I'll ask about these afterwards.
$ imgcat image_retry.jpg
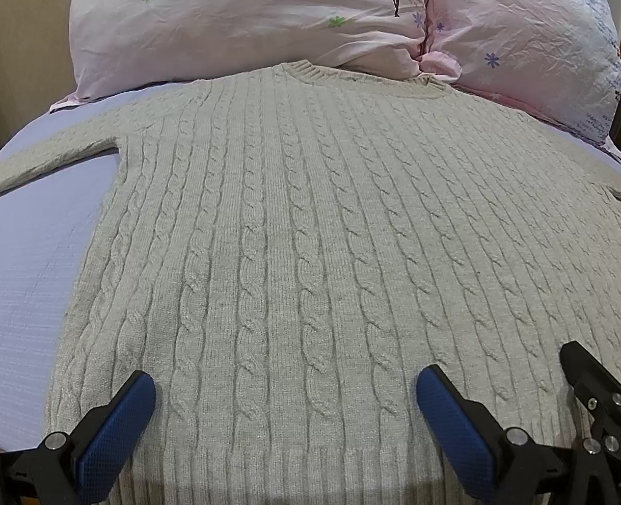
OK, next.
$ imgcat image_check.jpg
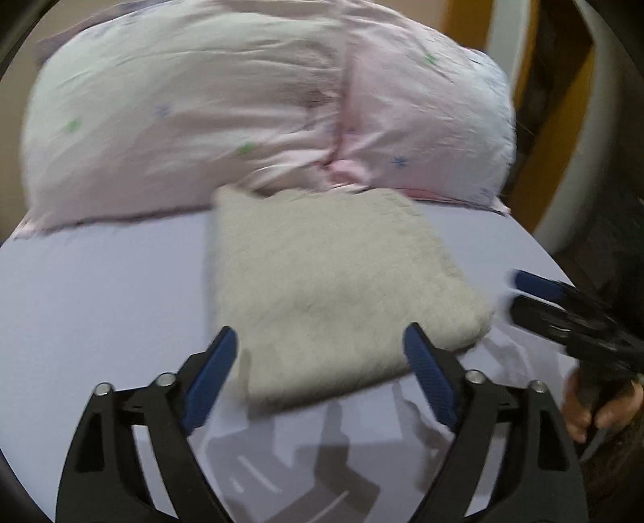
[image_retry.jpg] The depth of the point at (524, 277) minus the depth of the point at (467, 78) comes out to -9.1 in.
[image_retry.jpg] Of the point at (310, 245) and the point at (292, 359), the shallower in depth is the point at (292, 359).
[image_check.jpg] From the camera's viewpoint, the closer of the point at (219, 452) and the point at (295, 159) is the point at (219, 452).
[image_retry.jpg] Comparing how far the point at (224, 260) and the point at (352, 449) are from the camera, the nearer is the point at (352, 449).
